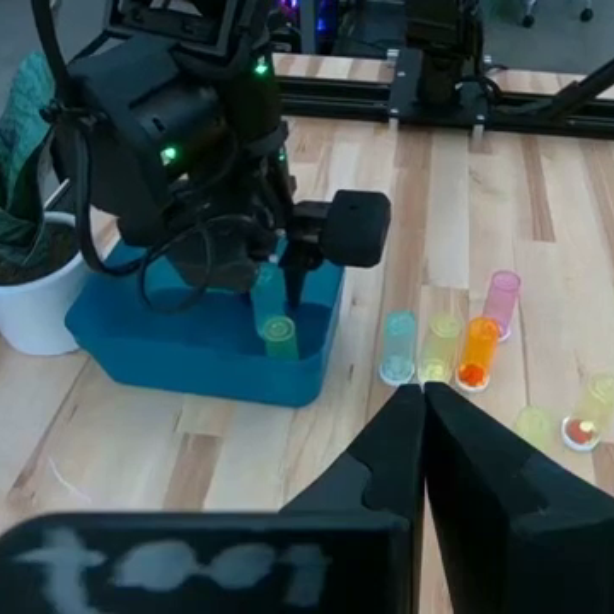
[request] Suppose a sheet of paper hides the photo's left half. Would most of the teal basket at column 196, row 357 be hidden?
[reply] yes
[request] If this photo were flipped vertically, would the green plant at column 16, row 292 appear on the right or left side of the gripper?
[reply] left
